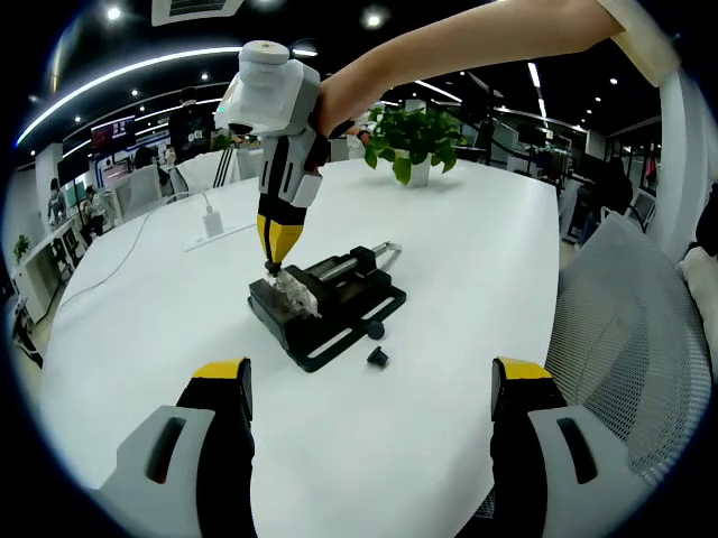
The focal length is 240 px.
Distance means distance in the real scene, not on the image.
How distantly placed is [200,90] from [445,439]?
21.897 ft

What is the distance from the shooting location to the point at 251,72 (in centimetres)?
10.9

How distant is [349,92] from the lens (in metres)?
0.16

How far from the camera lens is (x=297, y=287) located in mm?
222

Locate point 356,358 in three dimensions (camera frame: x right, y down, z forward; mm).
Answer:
(-11, 92, 211)

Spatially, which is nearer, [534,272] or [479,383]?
[479,383]

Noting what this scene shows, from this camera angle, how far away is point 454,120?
0.68 meters

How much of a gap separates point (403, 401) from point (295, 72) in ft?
0.90

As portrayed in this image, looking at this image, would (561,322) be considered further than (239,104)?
Yes

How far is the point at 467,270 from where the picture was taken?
343mm

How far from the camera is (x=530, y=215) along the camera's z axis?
24.02 inches

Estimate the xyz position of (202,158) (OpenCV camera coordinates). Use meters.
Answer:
(-0.802, -0.498, 0.866)

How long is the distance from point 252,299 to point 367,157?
0.65 meters

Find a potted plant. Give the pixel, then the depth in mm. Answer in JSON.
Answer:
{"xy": [412, 133], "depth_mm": 673}

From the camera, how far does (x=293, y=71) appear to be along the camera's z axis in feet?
0.42

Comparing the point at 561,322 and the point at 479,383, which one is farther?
the point at 561,322

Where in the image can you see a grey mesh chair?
[628,336]

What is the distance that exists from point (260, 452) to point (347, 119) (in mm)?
287

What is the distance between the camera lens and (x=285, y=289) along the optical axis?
0.723 ft
